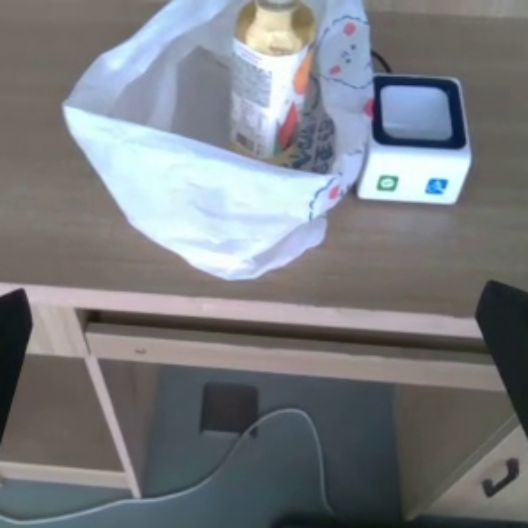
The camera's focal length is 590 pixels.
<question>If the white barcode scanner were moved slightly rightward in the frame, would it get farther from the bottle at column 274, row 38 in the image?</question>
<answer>Yes.</answer>
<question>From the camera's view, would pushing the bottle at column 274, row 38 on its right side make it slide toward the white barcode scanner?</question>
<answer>No.</answer>
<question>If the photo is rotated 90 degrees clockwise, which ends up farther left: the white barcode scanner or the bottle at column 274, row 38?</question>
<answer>The white barcode scanner.</answer>
